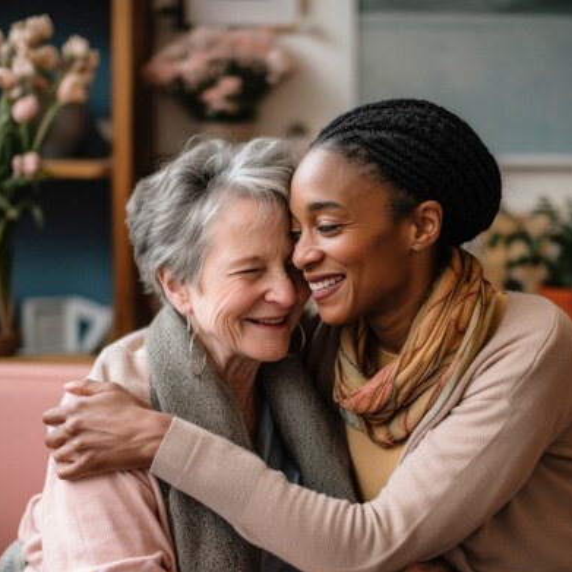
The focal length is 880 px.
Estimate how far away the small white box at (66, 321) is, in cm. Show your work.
Opposite edges: (20, 325), (111, 325)
True span ≈ 30.3 cm
Apparent span = 111 - 20 = 91 px
Depth = focal length * true span / apparent span = 880 * 30.3 / 91 = 293.0 cm
